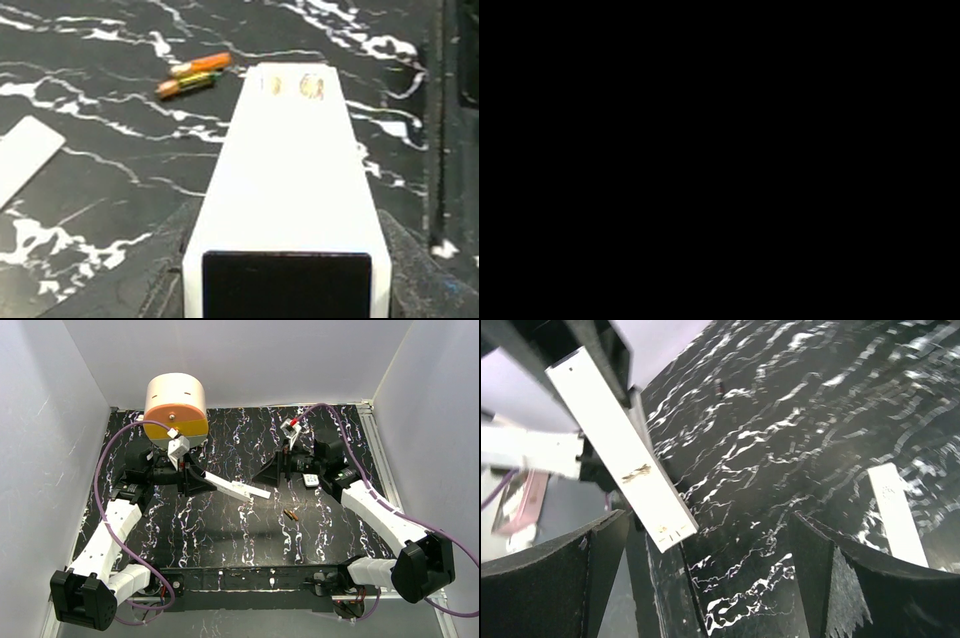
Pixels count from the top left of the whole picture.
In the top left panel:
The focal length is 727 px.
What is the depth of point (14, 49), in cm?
46.9
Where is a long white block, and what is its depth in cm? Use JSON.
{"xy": [288, 174], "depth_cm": 13.0}
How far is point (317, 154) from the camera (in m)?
0.139
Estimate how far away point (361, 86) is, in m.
0.540
